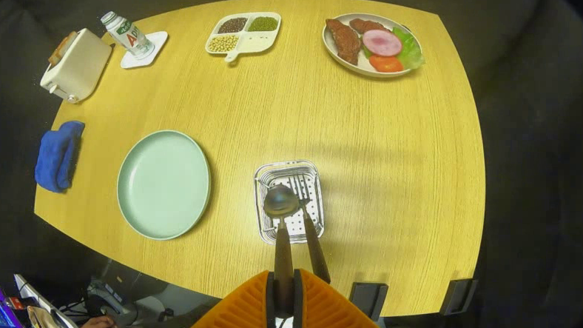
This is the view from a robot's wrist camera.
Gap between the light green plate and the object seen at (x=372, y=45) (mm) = 296
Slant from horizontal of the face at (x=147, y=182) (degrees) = 4
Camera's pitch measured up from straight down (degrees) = 16
